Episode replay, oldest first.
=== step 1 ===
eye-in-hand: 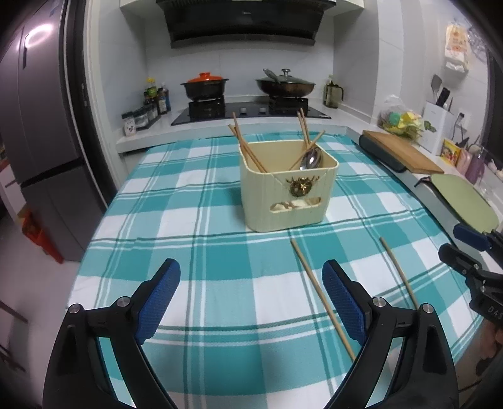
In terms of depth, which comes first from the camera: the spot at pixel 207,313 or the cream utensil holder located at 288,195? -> The spot at pixel 207,313
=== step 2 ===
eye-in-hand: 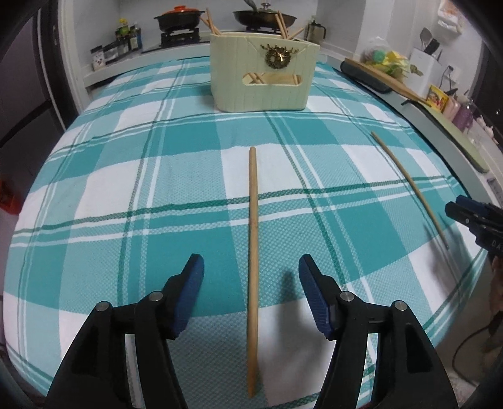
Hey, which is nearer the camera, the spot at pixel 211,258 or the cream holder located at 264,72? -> The spot at pixel 211,258
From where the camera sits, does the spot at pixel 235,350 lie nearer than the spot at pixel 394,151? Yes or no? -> Yes
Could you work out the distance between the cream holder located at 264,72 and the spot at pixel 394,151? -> 0.254 metres
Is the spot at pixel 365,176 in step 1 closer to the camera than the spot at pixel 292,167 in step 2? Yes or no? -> No
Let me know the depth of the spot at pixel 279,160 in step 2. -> 0.210 metres
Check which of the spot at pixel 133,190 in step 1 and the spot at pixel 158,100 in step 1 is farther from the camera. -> The spot at pixel 158,100 in step 1
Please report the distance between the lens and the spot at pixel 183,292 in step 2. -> 0.079 metres
